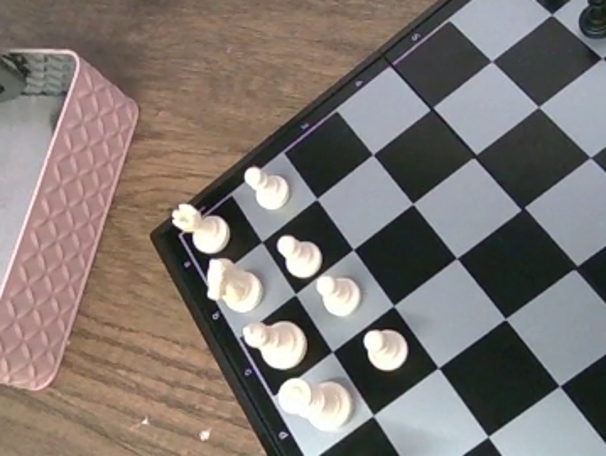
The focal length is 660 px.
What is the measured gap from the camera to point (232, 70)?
369mm

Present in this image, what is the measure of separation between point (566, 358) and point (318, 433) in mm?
100

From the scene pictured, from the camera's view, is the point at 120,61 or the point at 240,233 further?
the point at 120,61

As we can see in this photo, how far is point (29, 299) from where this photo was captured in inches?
12.63

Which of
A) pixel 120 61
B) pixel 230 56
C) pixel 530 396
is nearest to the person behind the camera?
pixel 530 396

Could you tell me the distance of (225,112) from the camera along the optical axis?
36.0 cm

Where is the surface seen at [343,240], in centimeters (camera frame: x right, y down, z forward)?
(1.8, 0.6, 28.6)

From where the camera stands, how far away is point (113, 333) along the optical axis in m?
0.336

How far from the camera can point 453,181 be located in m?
0.276

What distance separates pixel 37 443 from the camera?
33.0cm

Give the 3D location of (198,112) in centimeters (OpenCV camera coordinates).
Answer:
(-5.7, -6.2, 36.7)

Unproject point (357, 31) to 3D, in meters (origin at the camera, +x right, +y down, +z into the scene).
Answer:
(0.028, -0.100, 0.345)

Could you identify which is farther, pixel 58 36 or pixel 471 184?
pixel 58 36

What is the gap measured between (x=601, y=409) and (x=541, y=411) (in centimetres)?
2.1

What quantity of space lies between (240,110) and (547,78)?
0.156 meters

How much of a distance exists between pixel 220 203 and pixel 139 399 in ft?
0.337

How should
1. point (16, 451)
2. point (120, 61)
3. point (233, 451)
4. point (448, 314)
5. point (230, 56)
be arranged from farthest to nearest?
point (120, 61), point (230, 56), point (16, 451), point (233, 451), point (448, 314)

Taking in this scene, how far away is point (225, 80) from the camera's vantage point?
36.8 centimetres

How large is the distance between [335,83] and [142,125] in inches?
4.81

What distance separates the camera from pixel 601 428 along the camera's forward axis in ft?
0.722

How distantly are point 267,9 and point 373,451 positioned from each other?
0.247 meters

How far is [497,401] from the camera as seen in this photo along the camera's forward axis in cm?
23.7

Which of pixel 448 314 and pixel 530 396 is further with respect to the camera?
pixel 448 314
